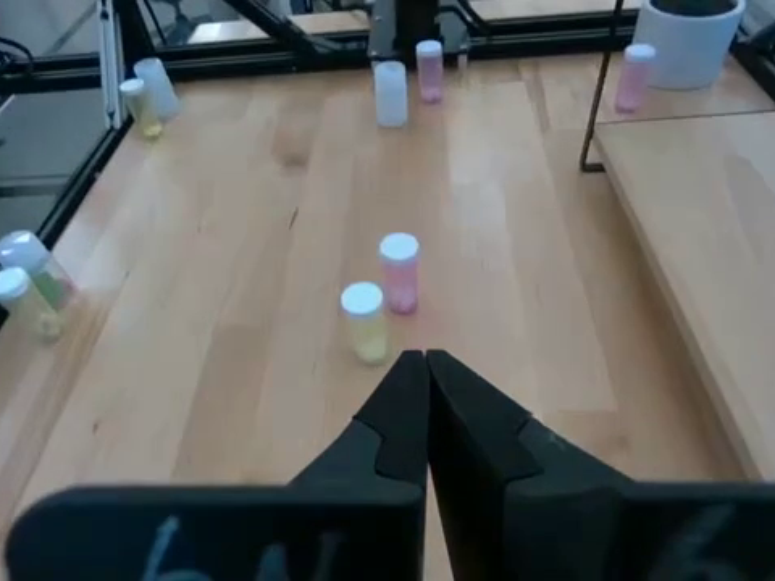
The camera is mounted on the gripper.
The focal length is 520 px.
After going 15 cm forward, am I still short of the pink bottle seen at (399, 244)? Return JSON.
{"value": true}
